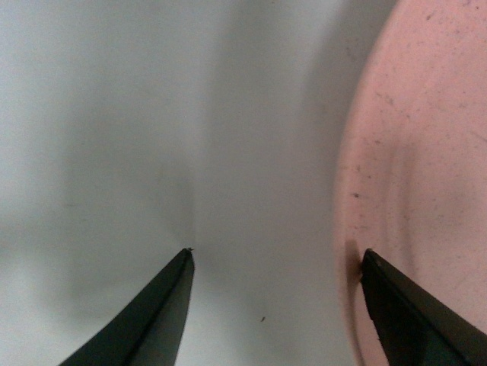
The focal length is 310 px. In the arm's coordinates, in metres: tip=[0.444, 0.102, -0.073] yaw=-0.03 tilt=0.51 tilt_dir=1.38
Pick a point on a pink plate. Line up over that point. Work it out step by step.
Pink plate: pixel (412, 186)
Going straight down, the gripper lands at: (268, 249)
Gap right in the image ≈ 0.050 m
Gap up in the image ≈ 0.024 m
Image right, in the arm's axes = (cos(yaw), sin(yaw)) = (cos(-0.03), sin(-0.03)) = (1.000, -0.030)
Image up, in the arm's axes = (-sin(yaw), cos(yaw)) = (0.030, 1.000)
Move = gap right × image right + gap up × image up = 0.050 × (1.000, -0.030) + 0.024 × (0.030, 1.000) = (0.051, 0.022) m
New position = tip + move = (0.444, 0.102) + (0.051, 0.022) = (0.495, 0.124) m
Distance to move = √(0.051² + 0.022²) = 0.056 m
Lined up before moving (within 0.02 m)? 0.056 ≥ 0.02, so no
